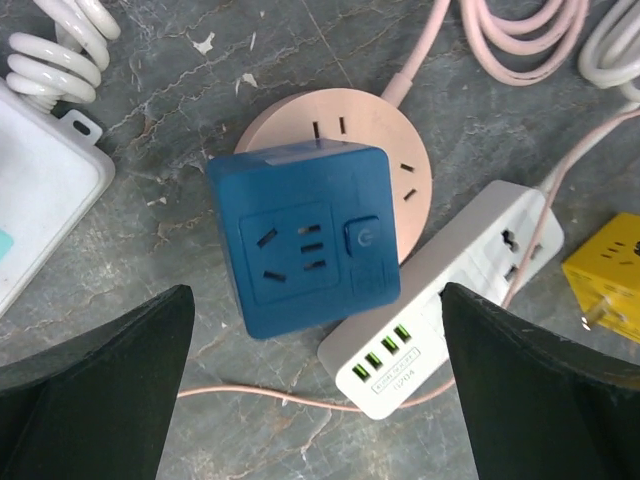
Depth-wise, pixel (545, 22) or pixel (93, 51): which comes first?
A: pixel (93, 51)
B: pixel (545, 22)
A

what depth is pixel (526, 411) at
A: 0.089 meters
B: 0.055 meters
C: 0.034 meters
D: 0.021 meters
A

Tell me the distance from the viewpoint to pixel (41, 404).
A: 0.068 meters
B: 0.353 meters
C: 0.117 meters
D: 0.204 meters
A

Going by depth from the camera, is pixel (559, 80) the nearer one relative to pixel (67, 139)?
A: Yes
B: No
B

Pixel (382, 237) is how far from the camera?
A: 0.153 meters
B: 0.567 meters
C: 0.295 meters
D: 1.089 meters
A

